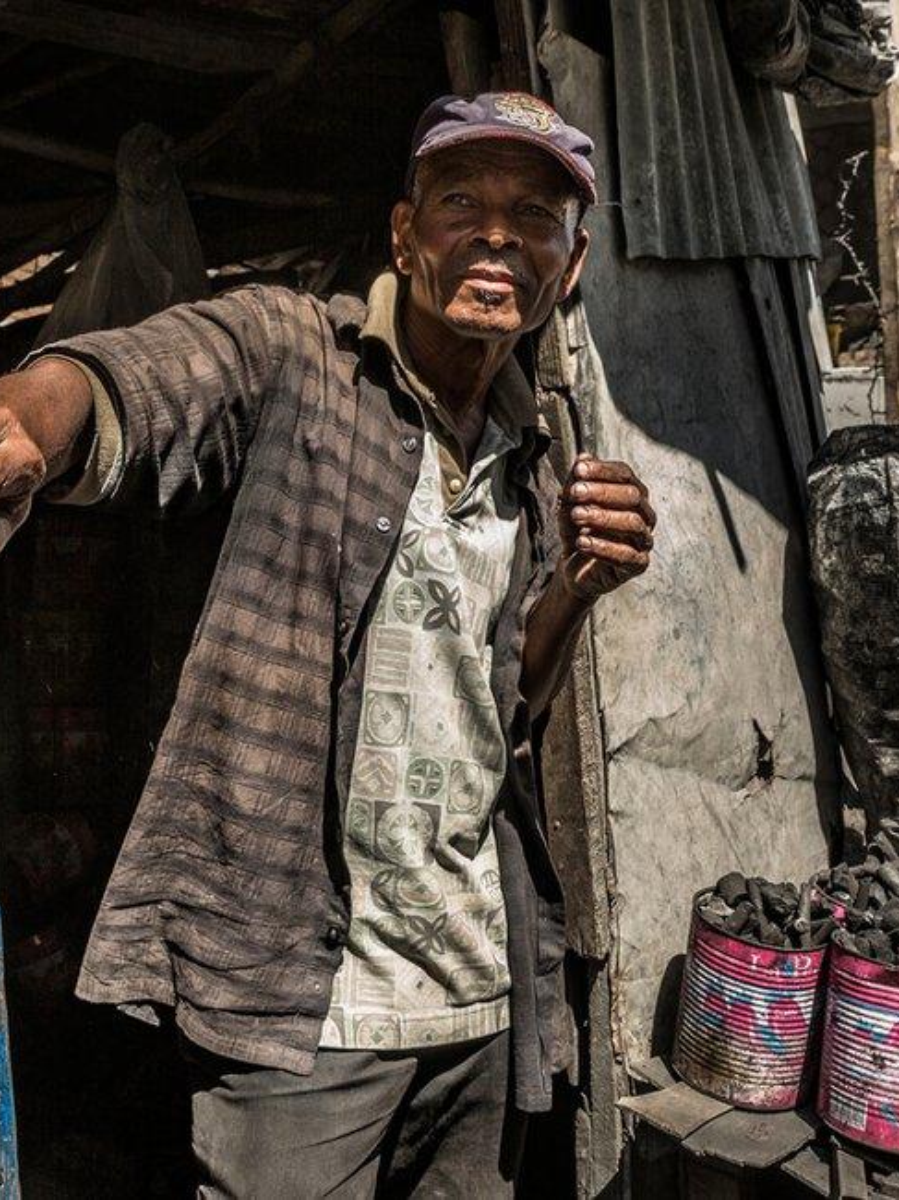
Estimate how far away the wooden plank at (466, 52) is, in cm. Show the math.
Edges: (458, 9), (473, 94)
Physical size ≈ 21.6 cm
Size in pixels = √((473 − 458)² + (94 − 9)²) = 86 px
Focal length ≈ 1210 px
Distance from the camera = focal length × physical size ÷ size in pixels = 1210 × 21.6 ÷ 86 = 303.9 cm
